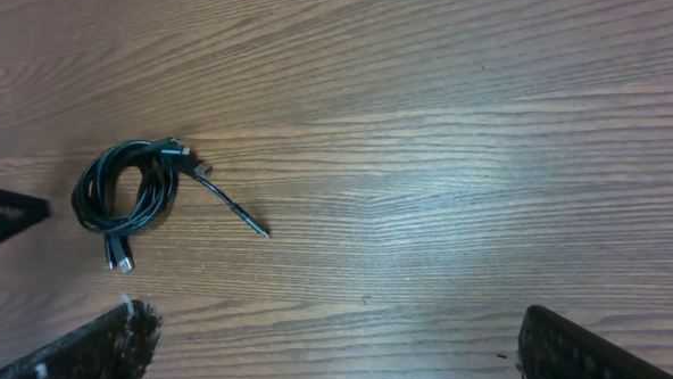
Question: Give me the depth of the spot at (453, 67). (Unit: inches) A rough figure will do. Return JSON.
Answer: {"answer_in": 12}

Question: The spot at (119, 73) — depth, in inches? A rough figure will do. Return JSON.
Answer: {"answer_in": 17}

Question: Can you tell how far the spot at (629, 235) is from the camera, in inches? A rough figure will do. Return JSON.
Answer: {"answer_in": 10}

